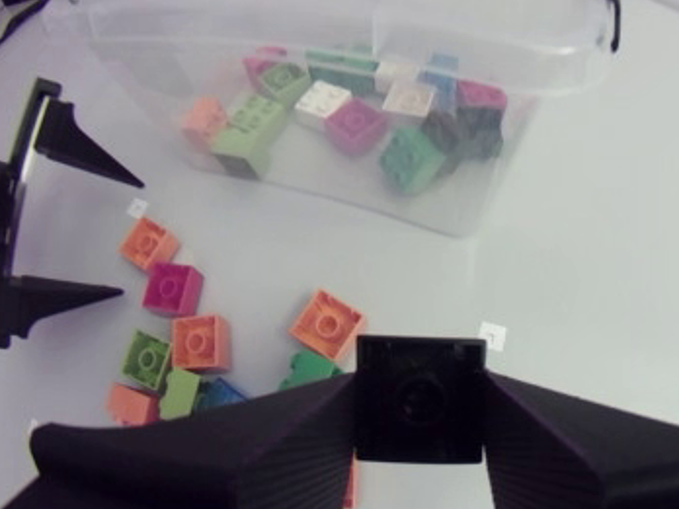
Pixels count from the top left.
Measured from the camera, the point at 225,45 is 17 cm away.
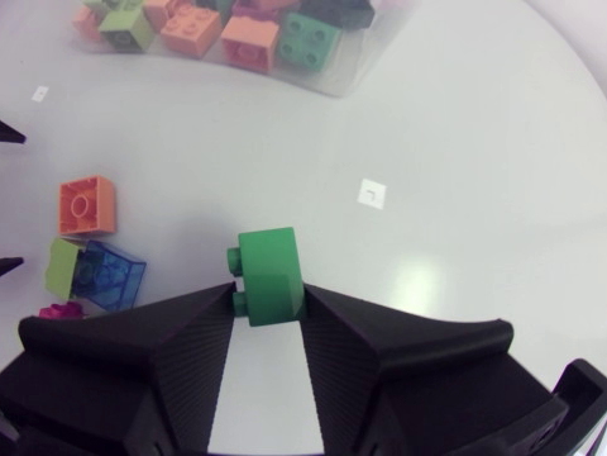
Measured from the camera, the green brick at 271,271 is 10 cm away.
